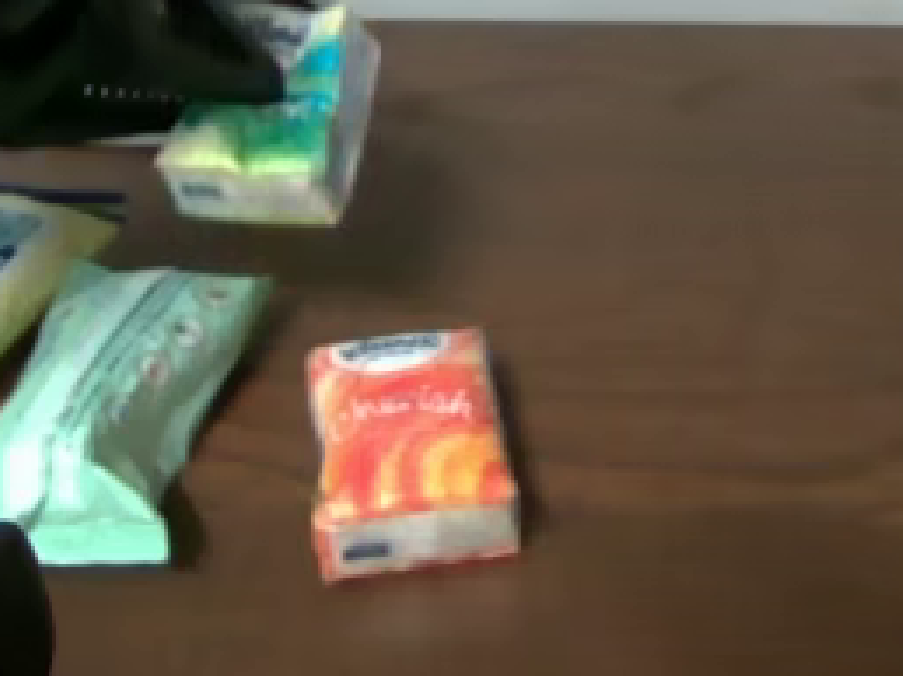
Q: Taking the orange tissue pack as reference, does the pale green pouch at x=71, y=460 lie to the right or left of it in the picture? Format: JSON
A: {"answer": "left"}
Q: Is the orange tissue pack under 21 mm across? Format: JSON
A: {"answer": false}
